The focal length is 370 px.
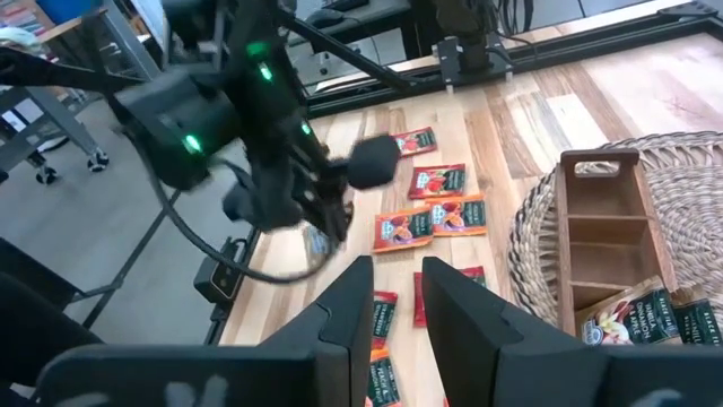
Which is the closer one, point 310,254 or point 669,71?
point 310,254

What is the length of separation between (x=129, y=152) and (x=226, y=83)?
3.599 metres

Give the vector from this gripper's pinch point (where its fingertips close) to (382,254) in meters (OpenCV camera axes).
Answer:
(0.014, 0.042, 0.342)

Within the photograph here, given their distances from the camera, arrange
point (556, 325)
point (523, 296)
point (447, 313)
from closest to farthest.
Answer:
1. point (447, 313)
2. point (556, 325)
3. point (523, 296)

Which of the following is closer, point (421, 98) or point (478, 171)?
point (478, 171)

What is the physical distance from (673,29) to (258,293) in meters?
0.772

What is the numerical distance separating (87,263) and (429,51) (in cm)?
229.2

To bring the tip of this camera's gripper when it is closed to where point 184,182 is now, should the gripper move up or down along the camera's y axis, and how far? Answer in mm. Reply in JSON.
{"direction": "up", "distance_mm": 35}

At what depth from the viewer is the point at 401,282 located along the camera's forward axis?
41.4 centimetres

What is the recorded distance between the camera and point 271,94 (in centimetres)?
29.1

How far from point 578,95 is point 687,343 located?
0.447 meters

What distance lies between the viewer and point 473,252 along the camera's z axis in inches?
16.37

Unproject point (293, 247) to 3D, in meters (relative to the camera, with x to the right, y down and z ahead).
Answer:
(-0.096, 0.057, 0.506)

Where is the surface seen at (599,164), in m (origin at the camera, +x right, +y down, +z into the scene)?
(0.254, -0.045, 0.391)

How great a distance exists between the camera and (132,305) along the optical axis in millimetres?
1796

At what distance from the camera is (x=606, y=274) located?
1.110 ft

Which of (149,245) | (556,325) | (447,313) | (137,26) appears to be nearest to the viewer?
(447,313)

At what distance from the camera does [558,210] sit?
14.06 inches

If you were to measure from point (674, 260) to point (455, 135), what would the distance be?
331 millimetres

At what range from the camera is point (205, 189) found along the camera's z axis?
7.835 feet

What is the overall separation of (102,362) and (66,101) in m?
4.571

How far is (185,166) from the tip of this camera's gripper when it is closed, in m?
0.202

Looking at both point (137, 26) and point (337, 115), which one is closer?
point (337, 115)

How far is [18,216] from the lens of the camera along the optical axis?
9.536 ft

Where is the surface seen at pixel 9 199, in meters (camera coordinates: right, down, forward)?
(-3.112, -0.057, 3.198)

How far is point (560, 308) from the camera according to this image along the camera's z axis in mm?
300

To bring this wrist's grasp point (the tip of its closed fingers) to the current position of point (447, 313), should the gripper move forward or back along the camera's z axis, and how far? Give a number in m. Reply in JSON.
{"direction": "back", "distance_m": 0.027}
